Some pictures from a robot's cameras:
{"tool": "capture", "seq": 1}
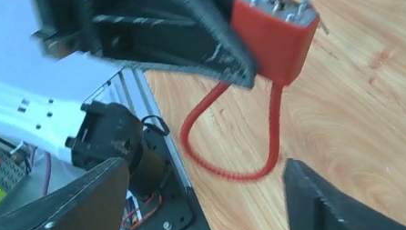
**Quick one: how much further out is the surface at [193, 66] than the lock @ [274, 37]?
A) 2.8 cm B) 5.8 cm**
A

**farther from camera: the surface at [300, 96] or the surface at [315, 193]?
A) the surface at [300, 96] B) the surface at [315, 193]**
A

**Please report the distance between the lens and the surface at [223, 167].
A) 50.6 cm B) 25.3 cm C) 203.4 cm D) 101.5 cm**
A

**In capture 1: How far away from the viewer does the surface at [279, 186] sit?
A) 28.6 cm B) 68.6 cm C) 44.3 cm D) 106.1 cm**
C

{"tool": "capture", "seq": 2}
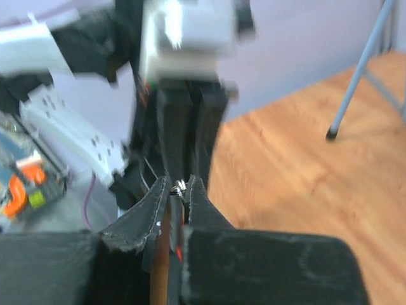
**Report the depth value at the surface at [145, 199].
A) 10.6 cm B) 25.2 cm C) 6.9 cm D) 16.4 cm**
A

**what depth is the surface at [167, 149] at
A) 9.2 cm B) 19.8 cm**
B

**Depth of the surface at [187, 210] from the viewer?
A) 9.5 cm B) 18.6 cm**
A

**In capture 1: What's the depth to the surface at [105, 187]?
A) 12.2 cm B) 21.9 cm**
A

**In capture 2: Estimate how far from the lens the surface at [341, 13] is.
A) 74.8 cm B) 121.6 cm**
A

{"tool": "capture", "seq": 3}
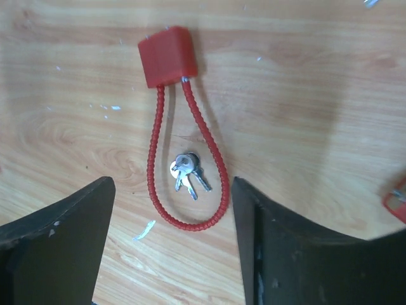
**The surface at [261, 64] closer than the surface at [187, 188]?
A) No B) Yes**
B

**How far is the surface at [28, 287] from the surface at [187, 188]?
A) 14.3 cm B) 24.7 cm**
A

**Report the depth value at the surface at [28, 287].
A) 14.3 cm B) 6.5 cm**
B

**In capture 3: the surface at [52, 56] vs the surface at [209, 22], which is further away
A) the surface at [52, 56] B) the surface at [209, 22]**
A

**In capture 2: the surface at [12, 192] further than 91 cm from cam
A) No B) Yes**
A

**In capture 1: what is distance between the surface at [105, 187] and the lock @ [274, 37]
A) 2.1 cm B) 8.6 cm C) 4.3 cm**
B

